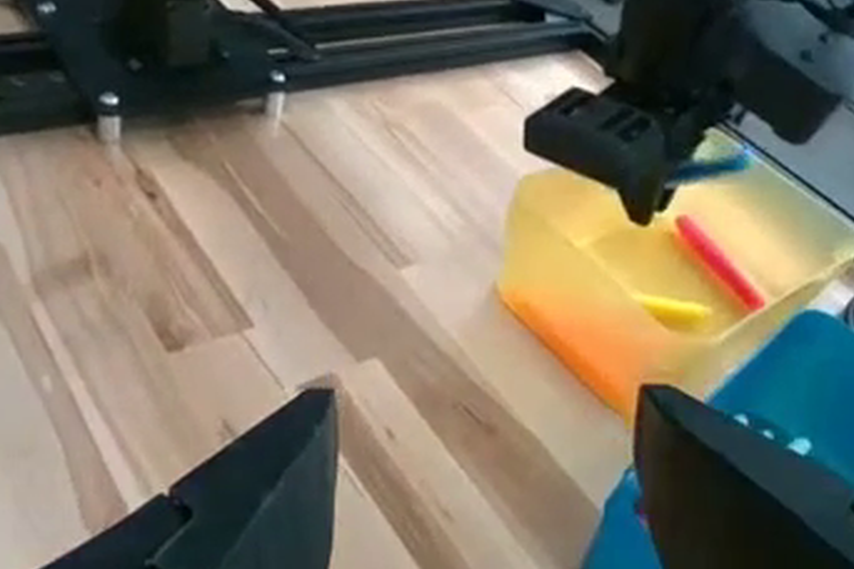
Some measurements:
Prompt: Moving forward 13 centimeters along where it's aimed, does the hand stay short of the blue bin near (822, 388)? Return a boolean.
Response: True

Prompt: Check whether the yellow bin near (780, 253) lies right of the TCP. Return a boolean.
Response: True

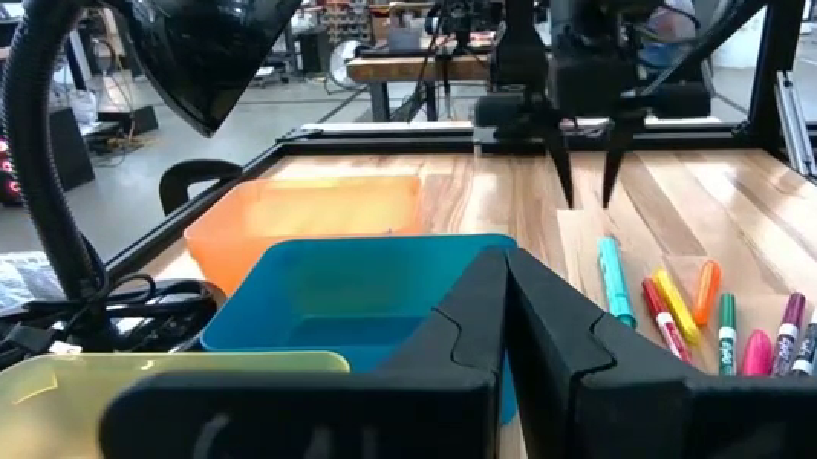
Prompt: Moving forward 20 centimeters along where it's aimed, does the hand stay short of the teal marker near (609, 262)? Return a boolean.
Response: True

Prompt: Check whether the teal marker near (609, 262) lies right of the TCP. Return a boolean.
Response: True

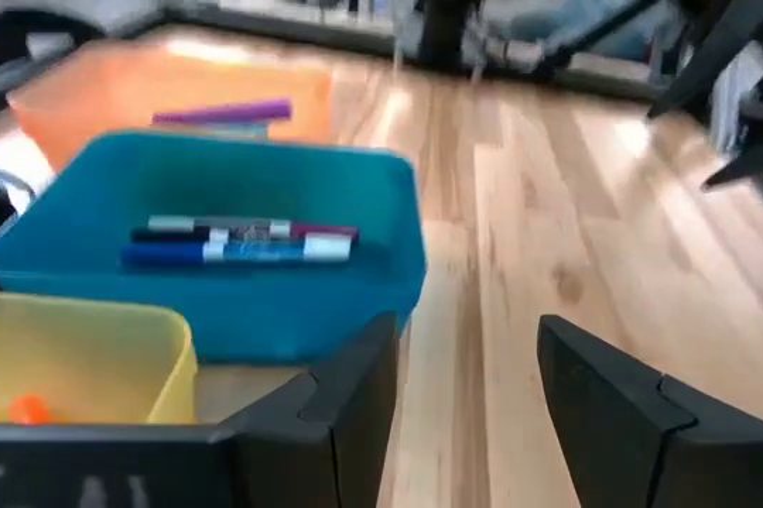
Prompt: Moving forward 70 centimeters along where it's aimed, does the hand stay short of the purple marker near (267, 110)? Return a boolean.
Response: False

Prompt: Check whether the purple marker near (267, 110) lies right of the TCP. Return a boolean.
Response: False

